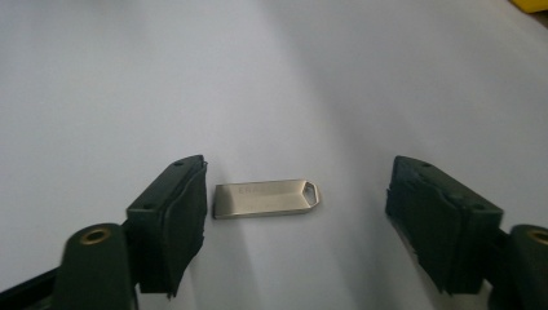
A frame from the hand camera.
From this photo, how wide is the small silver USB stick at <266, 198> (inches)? around 0.5 inches
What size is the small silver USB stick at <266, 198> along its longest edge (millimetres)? around 40 millimetres
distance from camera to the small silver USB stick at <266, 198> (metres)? around 0.106 metres
